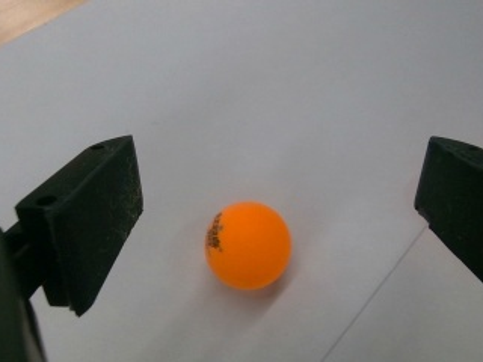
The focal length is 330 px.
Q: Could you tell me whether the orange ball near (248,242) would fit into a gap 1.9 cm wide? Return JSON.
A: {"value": false}
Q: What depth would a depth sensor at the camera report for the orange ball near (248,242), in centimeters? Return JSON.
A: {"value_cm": 13.6}
